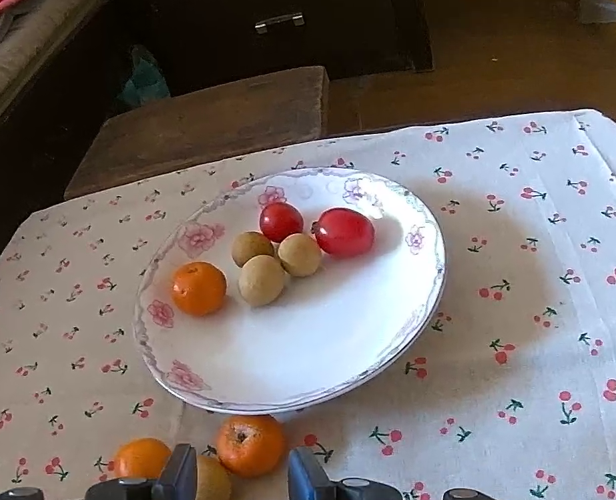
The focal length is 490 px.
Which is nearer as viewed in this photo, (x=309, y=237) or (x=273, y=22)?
(x=309, y=237)

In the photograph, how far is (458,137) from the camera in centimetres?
38.0

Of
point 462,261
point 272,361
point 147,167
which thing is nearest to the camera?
point 272,361

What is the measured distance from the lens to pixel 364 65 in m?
0.97

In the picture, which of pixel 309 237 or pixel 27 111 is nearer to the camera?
pixel 309 237

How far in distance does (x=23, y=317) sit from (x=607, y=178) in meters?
0.47

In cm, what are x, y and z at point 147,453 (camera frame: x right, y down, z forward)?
(-7.9, 10.1, 22.5)

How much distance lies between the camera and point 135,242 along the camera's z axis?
40.0 centimetres

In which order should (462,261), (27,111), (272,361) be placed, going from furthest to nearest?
(27,111)
(462,261)
(272,361)

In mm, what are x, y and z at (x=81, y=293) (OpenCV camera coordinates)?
(-180, 31, 370)

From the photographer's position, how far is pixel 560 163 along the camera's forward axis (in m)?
0.34

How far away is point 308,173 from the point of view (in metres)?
0.35

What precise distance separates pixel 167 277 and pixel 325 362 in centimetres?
12.3

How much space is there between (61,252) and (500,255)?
36.6cm

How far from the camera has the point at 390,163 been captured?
38.1 cm

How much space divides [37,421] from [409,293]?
0.25 m

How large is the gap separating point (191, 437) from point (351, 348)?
102 mm

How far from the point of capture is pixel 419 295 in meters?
0.26

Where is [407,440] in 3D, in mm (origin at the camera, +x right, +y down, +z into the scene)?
(51, 91, 228)

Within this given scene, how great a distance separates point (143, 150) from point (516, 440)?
44.4cm

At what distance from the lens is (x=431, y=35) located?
3.597 ft

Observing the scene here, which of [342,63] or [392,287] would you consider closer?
[392,287]

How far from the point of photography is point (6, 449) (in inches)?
10.65
